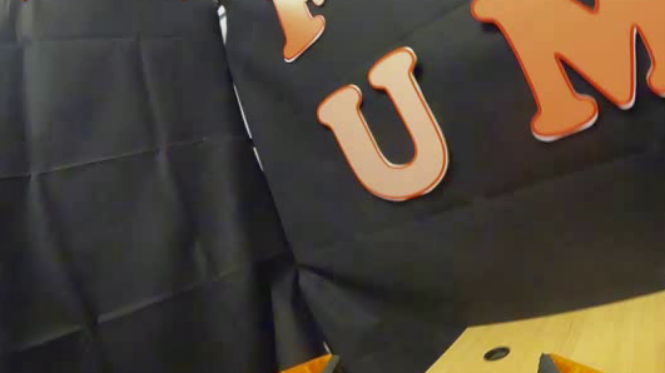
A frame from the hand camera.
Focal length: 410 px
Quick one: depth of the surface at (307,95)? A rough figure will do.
1.06 m
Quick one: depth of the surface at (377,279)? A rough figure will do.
1.07 m
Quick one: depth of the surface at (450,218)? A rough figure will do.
0.85 m
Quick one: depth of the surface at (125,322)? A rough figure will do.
0.87 m
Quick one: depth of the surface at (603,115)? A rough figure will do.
0.55 m
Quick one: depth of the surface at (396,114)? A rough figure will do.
0.87 m
